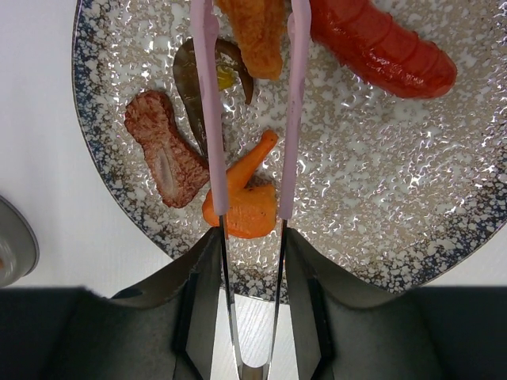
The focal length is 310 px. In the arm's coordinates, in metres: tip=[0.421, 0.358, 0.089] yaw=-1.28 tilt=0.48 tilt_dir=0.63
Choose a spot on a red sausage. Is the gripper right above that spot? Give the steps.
Red sausage: at (380, 47)
Going straight down, the gripper lands at: (269, 187)
Gap right in the image ≈ 0.054 m
Gap up in the image ≈ 0.081 m
Image right, in the arm's axes = (cos(yaw), sin(yaw)) = (cos(-1.28), sin(-1.28)) = (0.287, -0.958)
Image up, in the arm's axes = (-sin(yaw), cos(yaw)) = (0.958, 0.287)
Move = gap right × image right + gap up × image up = 0.054 × (0.287, -0.958) + 0.081 × (0.958, 0.287) = (0.093, -0.028) m
New position = tip + move = (0.421, 0.358) + (0.093, -0.028) = (0.514, 0.330) m
Distance to move = √(0.093² + (-0.028)²) = 0.097 m
Lined up (within 0.02 m)? 0.097 ≥ 0.02, so no
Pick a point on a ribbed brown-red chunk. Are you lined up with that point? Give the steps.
Ribbed brown-red chunk: at (166, 157)
Going straight down, the gripper lands at: (269, 187)
Gap right in the image ≈ -0.068 m
Gap up in the image ≈ 0.016 m
Image right, in the arm's axes = (cos(yaw), sin(yaw)) = (cos(-1.28), sin(-1.28)) = (0.287, -0.958)
Image up, in the arm's axes = (-sin(yaw), cos(yaw)) = (0.958, 0.287)
Move = gap right × image right + gap up × image up = -0.068 × (0.287, -0.958) + 0.016 × (0.958, 0.287) = (-0.004, 0.070) m
New position = tip + move = (0.421, 0.358) + (-0.004, 0.070) = (0.417, 0.428) m
Distance to move = √((-0.004)² + 0.070²) = 0.070 m
Lined up (within 0.02 m)? 0.070 ≥ 0.02, so no
